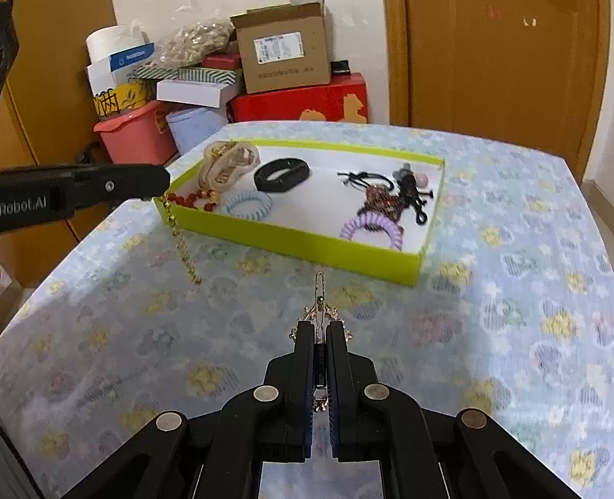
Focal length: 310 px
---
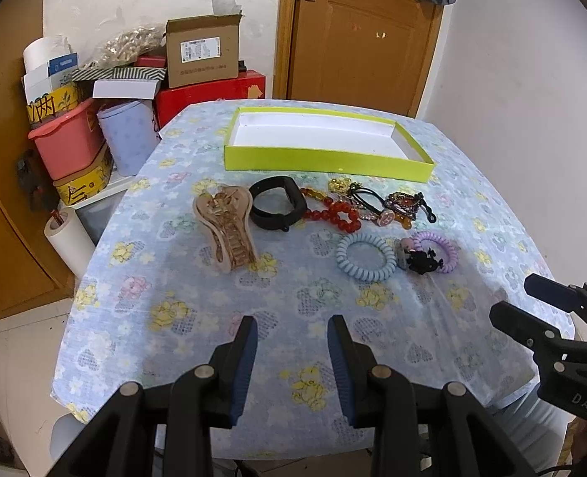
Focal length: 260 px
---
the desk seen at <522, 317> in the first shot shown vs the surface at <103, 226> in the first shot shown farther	The surface at <103, 226> in the first shot shown.
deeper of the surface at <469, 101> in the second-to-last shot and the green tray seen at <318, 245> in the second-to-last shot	The surface at <469, 101> in the second-to-last shot.
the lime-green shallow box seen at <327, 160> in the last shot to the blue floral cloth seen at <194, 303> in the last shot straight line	22.1 centimetres.
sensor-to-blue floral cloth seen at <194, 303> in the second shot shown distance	17.8 centimetres.
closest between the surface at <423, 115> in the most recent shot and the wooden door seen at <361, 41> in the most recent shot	The wooden door seen at <361, 41> in the most recent shot.
